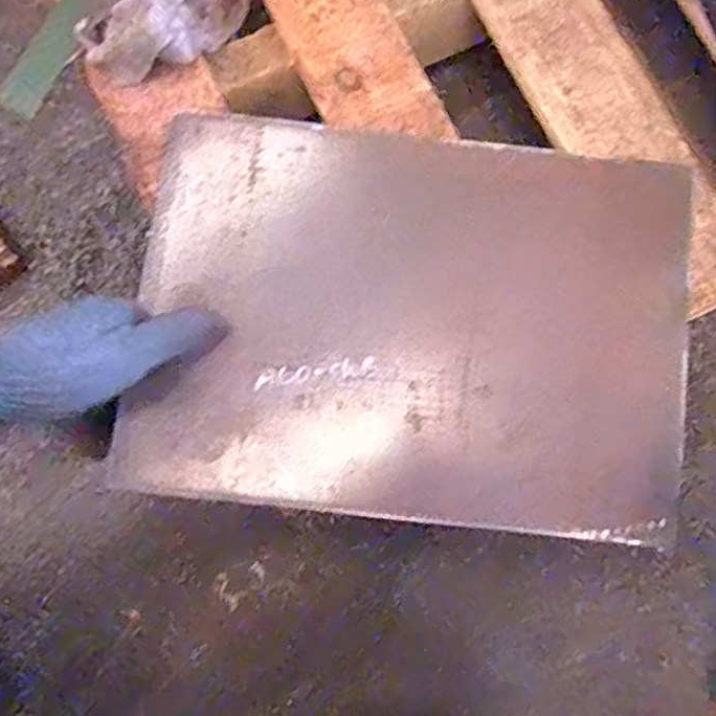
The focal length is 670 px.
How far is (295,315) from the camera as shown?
1.512 ft

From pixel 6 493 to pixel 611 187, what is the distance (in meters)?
0.539

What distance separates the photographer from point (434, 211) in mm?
467

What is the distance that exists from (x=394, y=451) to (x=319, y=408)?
57 millimetres

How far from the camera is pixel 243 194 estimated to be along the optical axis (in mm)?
474

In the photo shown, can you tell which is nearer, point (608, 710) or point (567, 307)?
point (567, 307)

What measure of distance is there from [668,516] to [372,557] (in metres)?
0.241

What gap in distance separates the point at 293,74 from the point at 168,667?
0.474 m

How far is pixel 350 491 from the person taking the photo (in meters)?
0.443

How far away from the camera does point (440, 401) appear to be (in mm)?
447

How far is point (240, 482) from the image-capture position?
0.451 meters

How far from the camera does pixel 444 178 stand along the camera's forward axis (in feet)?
1.540

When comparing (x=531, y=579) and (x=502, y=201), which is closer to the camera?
(x=502, y=201)

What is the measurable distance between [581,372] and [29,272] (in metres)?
0.475

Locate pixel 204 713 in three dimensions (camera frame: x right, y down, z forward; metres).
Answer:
(-0.119, 0.277, 0.543)

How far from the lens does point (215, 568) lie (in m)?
0.565

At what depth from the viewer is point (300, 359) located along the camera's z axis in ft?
1.499

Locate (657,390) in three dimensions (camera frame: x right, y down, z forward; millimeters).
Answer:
(199, 22, 436)

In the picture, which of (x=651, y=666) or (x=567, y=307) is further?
(x=651, y=666)

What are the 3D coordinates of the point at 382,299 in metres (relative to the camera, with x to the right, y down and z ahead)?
(0.017, -0.040, 0.460)

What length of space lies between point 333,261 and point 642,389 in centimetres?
22.5
